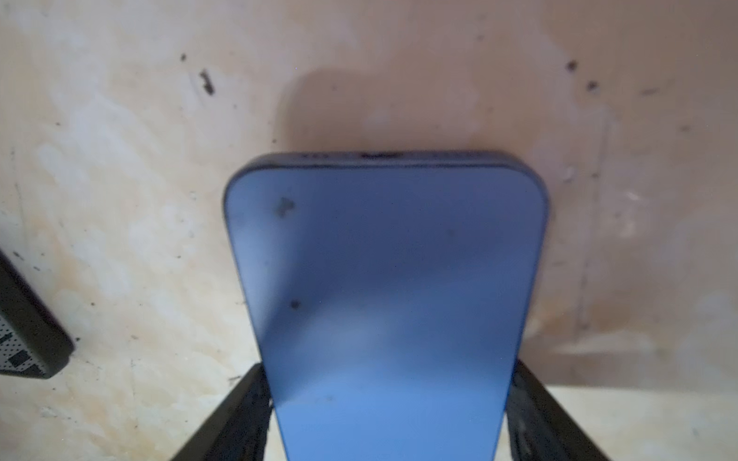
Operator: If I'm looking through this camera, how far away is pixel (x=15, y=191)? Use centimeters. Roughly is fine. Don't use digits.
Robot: thirteen centimetres
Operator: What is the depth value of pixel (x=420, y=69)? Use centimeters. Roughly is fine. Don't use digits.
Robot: six centimetres
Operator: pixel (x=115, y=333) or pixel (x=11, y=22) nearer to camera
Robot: pixel (x=11, y=22)
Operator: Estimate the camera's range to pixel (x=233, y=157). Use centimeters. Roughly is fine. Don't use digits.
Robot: nine centimetres
